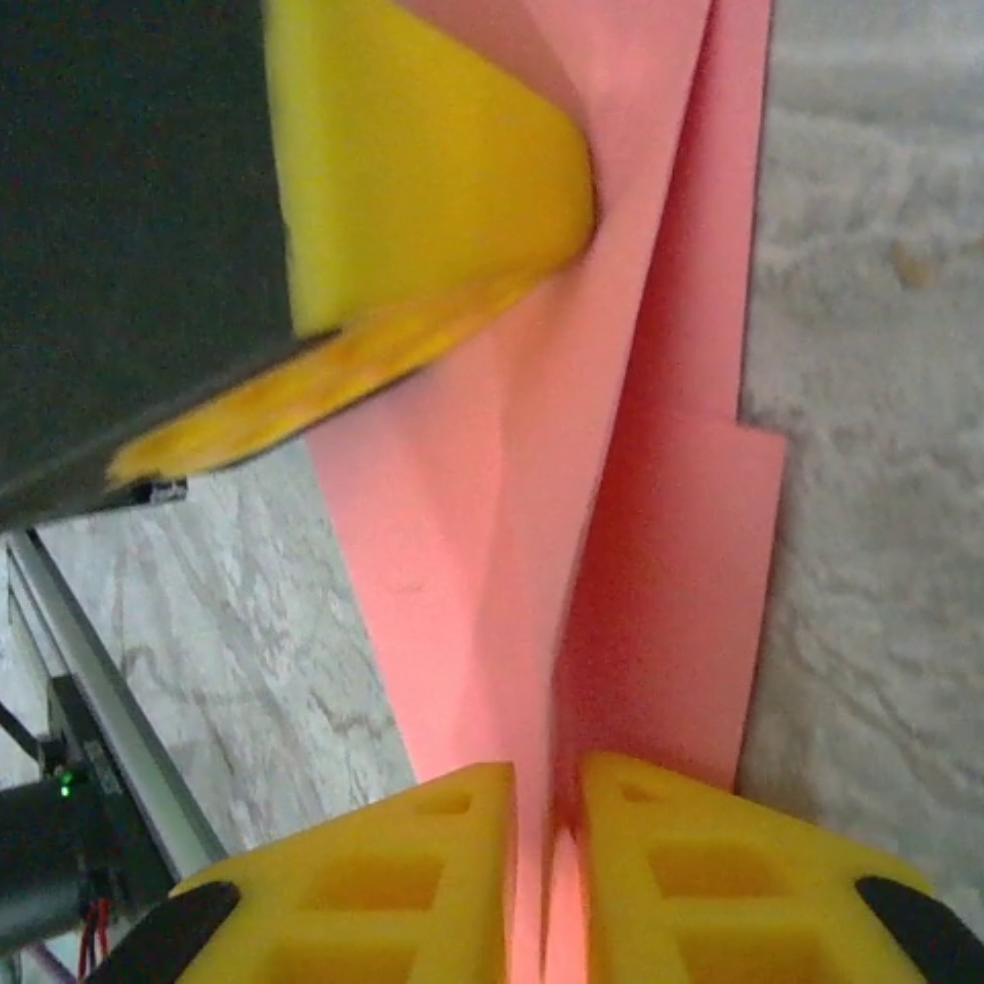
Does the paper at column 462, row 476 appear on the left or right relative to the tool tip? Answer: Left!
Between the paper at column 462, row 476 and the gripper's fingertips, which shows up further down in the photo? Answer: In the photo, the gripper's fingertips appear further down.
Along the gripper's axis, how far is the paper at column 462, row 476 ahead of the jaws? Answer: Close to 4.1 centimeters.
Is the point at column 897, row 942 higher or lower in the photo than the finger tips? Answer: The point at column 897, row 942 is lower in the photo.
